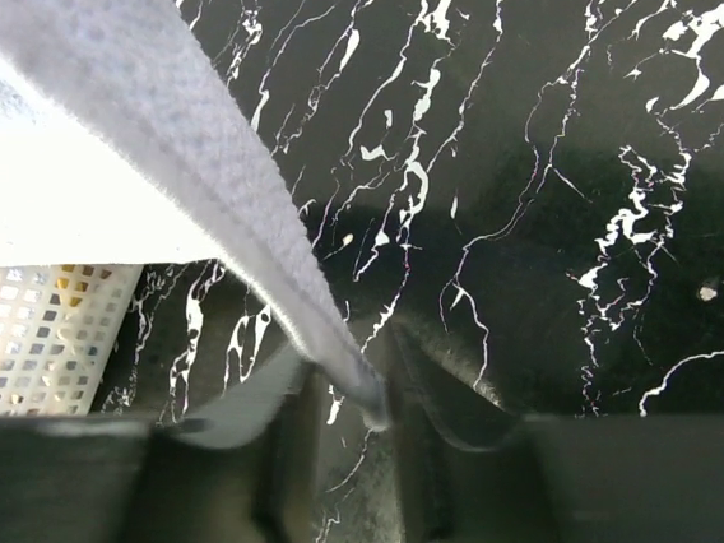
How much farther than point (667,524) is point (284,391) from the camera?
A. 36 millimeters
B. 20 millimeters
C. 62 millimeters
C. 62 millimeters
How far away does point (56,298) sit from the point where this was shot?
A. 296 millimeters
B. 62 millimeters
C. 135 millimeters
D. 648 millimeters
A. 296 millimeters
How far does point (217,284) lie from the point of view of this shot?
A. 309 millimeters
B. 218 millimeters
A. 309 millimeters
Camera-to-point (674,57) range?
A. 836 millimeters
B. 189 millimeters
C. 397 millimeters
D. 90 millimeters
B. 189 millimeters
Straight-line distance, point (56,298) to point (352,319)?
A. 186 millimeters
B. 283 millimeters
A. 186 millimeters
